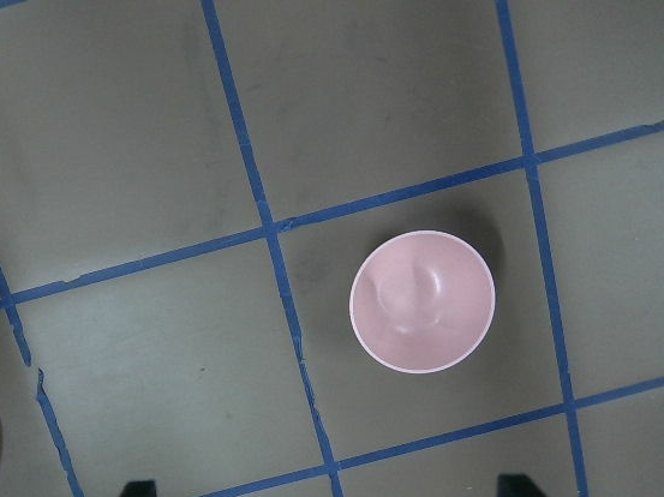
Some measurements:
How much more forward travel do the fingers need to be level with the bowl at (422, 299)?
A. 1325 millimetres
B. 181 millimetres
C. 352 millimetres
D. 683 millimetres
C
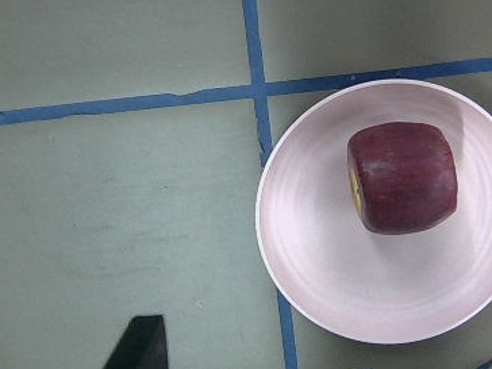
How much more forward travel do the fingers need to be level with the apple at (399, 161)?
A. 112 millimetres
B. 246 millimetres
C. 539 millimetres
B
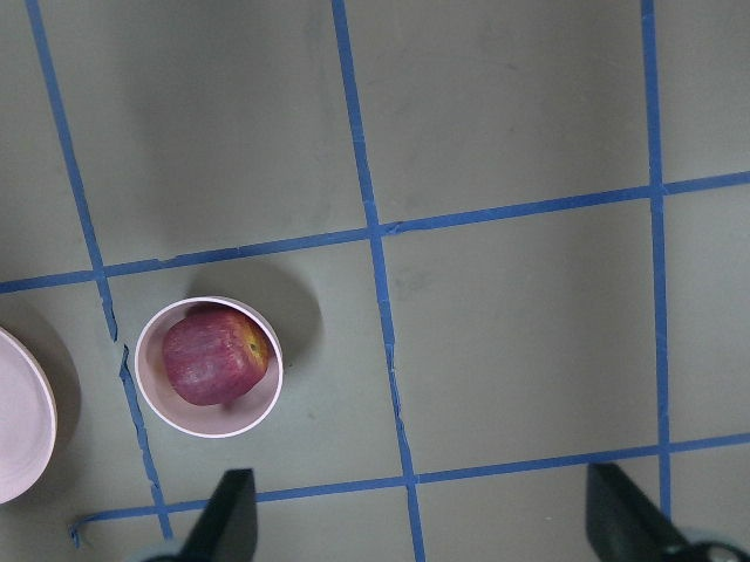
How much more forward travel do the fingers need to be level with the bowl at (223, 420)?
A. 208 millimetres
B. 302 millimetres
B
